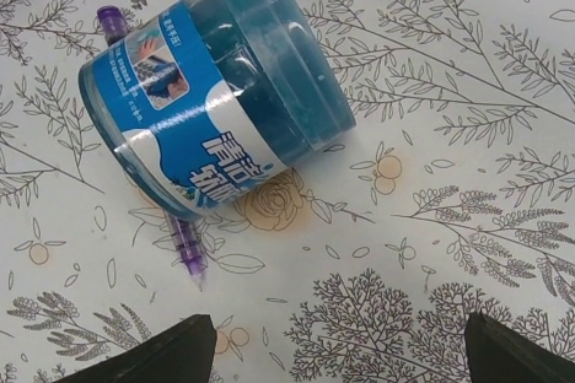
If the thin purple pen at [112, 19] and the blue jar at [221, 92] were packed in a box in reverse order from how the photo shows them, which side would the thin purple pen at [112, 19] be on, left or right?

right

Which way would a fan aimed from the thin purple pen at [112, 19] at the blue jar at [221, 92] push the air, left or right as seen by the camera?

right

